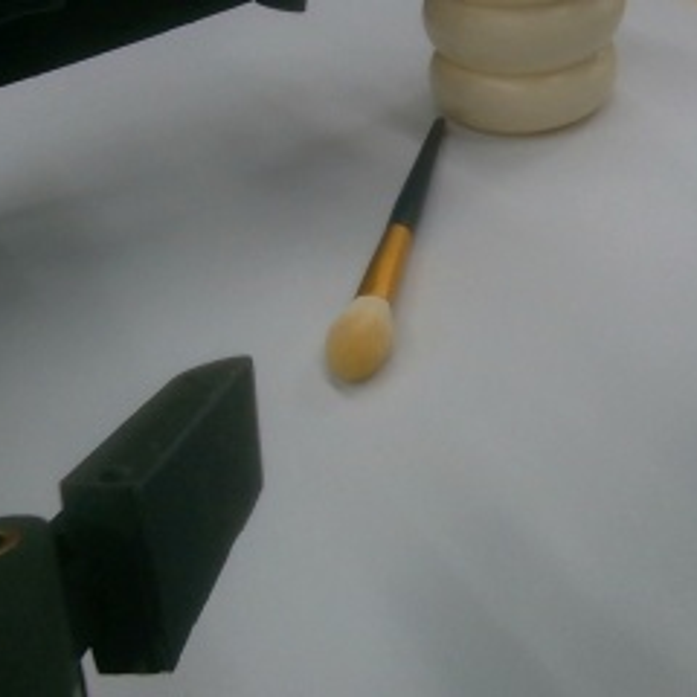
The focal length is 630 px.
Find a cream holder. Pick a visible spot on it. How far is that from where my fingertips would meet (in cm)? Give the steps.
Where the fingertips would meet: at (478, 385), depth ≈ 11.2 cm
Cream holder: at (521, 65), depth ≈ 30.4 cm
Forward = object depth − fingertip depth = 30.4 − 11.2 = 19.2 cm
Right of the fingertips ≈ 3.6 cm
Down from the fingertips ≈ -14.3 cm
Distance = √(forward² + right² + down²) = √(19.2² + 3.6² + (-14.3)²) = 24.2 cm
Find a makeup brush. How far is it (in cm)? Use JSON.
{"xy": [364, 332], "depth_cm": 22.4}
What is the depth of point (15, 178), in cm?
35.4
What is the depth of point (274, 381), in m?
0.234
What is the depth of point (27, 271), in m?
0.294
